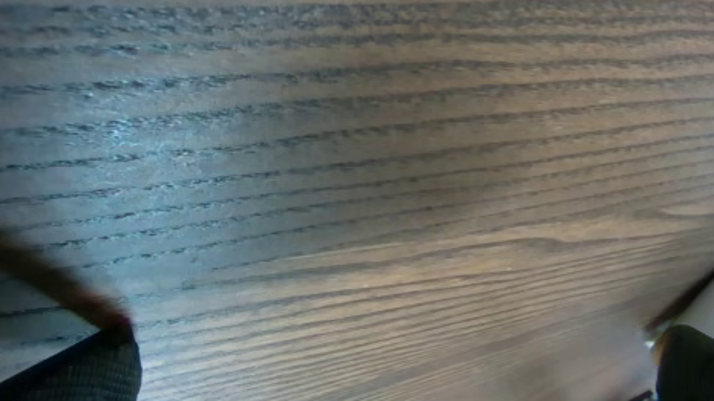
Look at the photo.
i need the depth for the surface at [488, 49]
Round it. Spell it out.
Nine centimetres
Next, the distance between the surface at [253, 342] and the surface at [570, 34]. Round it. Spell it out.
Ten centimetres
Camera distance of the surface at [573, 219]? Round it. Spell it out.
Fifteen centimetres
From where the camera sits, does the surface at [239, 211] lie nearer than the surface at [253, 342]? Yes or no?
Yes
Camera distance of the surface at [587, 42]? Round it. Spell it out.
Ten centimetres
